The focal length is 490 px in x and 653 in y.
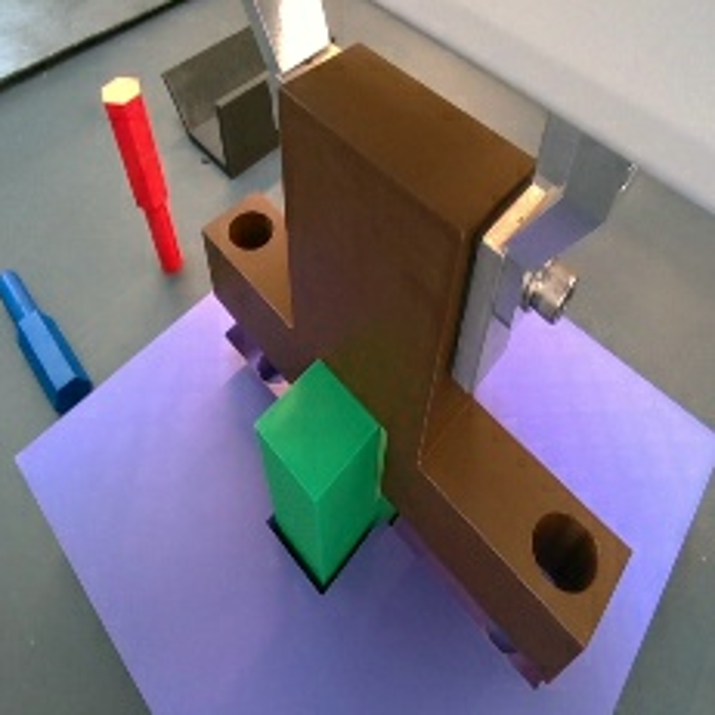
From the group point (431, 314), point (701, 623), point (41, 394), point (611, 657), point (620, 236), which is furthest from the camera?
point (620, 236)

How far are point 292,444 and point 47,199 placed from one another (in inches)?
13.24

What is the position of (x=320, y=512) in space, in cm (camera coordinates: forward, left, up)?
(15.4, 1.2, -3.7)

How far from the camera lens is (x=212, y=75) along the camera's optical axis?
0.423 meters

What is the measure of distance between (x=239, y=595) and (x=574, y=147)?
0.163 metres

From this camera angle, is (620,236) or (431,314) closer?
(431,314)

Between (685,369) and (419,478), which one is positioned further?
(685,369)

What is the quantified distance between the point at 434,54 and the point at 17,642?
490mm

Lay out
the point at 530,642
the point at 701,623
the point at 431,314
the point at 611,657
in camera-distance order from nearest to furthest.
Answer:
the point at 431,314 < the point at 530,642 < the point at 611,657 < the point at 701,623

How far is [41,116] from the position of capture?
1.432 ft

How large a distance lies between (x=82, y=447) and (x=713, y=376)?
36.4 centimetres

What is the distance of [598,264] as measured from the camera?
0.354 meters

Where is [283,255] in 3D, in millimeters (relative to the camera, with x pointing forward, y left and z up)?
(209, 32, 33)

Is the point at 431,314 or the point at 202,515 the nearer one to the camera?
the point at 431,314

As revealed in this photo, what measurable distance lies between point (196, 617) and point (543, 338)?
189 mm

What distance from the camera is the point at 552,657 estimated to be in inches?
5.85

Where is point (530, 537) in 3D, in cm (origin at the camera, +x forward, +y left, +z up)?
(15.1, -5.5, -4.2)

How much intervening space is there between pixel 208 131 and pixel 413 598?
34.8 cm

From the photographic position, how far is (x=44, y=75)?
1.538 feet

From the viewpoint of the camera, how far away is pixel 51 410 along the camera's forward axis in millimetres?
289

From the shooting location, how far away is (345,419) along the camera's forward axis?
16.3cm

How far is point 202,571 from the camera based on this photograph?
19.1 cm

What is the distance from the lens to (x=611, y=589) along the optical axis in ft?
0.470
